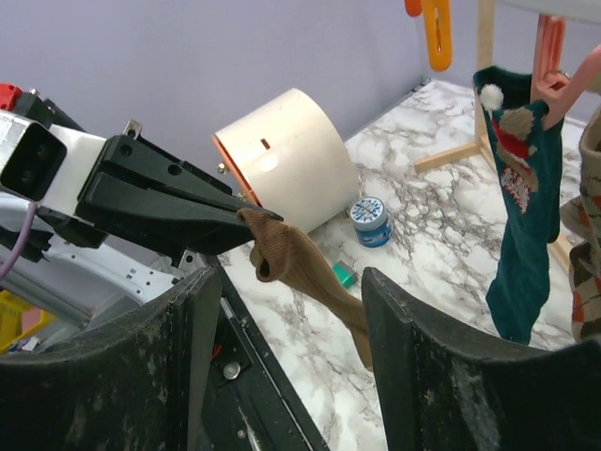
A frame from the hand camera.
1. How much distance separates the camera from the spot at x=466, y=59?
It's roughly 84.7 centimeters from the lens.
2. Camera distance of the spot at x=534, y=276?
The spot at x=534, y=276 sits about 28.3 centimeters away.
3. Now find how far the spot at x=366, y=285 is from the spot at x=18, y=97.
They're about 22.7 centimeters apart.
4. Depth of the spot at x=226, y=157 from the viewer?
That's 58.2 centimeters.
